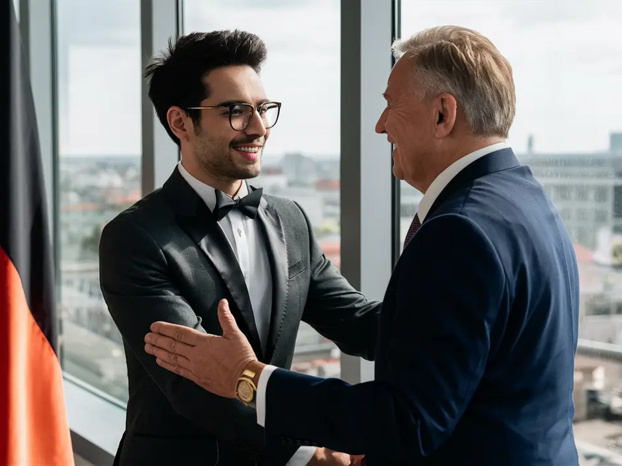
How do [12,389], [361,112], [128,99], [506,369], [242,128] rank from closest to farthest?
[506,369] < [242,128] < [361,112] < [12,389] < [128,99]

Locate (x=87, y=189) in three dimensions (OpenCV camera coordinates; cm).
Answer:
(-144, -28, 472)

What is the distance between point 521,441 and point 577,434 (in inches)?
38.9

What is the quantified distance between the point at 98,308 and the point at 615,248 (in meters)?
3.50

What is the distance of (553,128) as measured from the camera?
6.75 ft

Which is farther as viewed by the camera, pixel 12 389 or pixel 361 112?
pixel 12 389

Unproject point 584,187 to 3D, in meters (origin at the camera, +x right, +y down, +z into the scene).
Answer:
(0.74, -0.12, 2.02)

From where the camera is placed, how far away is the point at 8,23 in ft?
9.48

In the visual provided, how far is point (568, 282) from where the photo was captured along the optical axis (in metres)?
1.36

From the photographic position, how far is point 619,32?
6.25 feet

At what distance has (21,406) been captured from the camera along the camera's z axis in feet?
9.27

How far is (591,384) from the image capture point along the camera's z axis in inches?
80.7

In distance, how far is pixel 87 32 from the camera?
15.0ft

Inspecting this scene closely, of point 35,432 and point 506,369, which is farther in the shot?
point 35,432

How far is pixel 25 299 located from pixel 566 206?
6.72ft

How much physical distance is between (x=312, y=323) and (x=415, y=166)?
0.77m

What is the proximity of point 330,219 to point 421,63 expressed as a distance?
1397 mm

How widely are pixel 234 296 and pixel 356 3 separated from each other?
1060 millimetres

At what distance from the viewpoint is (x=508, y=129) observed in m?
1.41

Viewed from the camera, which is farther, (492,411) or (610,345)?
(610,345)

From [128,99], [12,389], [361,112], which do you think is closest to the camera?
[361,112]

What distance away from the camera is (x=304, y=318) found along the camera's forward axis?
2071 millimetres

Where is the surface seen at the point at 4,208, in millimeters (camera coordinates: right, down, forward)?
(-1207, -98, 2870)
